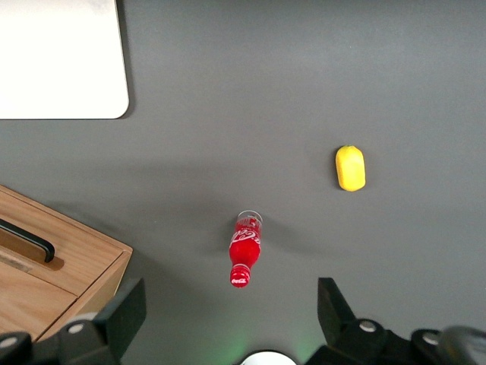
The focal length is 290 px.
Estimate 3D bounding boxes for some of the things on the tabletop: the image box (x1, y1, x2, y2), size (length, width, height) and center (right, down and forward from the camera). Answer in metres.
1. red Coca-Cola bottle: [229, 211, 263, 288], [0.045, 0.045, 0.183], [0.007, 0.095, 0.495] m

